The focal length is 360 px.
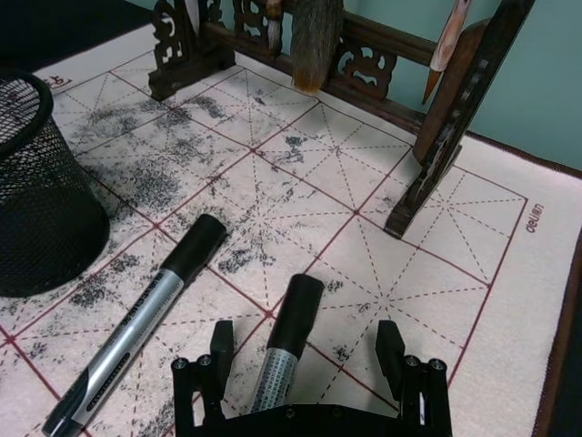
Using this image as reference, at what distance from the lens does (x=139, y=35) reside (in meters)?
0.416

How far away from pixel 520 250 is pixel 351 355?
14.6 cm

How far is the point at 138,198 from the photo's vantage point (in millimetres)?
258

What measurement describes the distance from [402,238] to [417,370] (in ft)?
0.413

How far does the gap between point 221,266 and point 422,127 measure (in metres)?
0.160

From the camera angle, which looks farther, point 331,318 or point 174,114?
point 174,114

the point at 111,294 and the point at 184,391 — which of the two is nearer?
the point at 184,391

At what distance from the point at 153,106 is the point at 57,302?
198 mm

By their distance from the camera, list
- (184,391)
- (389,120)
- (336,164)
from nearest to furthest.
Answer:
1. (184,391)
2. (389,120)
3. (336,164)

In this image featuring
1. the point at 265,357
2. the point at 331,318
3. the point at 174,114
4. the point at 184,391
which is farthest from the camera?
the point at 174,114

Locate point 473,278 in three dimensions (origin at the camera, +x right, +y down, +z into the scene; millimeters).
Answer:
(119, 39, 231)

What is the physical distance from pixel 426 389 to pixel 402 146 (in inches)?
9.07

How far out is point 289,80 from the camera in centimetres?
37.4

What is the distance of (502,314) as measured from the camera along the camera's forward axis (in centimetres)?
21.5

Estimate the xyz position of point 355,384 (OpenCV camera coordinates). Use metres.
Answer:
(0.035, 0.087, 0.187)

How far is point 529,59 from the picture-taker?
278mm

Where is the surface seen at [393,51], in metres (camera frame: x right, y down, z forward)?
(0.065, -0.104, 0.221)

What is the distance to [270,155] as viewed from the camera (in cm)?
29.6

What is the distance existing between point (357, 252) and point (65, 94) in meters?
0.311

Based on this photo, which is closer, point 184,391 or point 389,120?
point 184,391

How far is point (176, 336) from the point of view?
0.198 metres

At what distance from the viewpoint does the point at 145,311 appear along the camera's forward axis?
0.192 m

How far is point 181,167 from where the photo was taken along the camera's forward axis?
0.920ft
